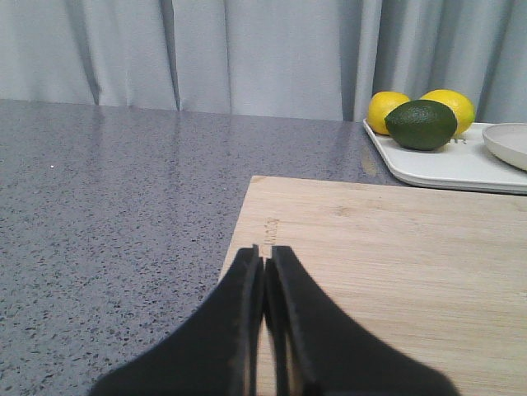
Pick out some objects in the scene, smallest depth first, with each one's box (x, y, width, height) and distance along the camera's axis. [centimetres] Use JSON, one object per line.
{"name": "wooden cutting board", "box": [222, 176, 305, 220], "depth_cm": 24.9}
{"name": "white tray", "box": [363, 120, 164, 75], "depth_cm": 49.0}
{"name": "yellow lemon", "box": [421, 89, 54, 46], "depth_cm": 56.5}
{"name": "yellow lemon", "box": [366, 92, 44, 42], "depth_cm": 57.3}
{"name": "white bowl", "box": [483, 123, 44, 48], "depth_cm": 57.3}

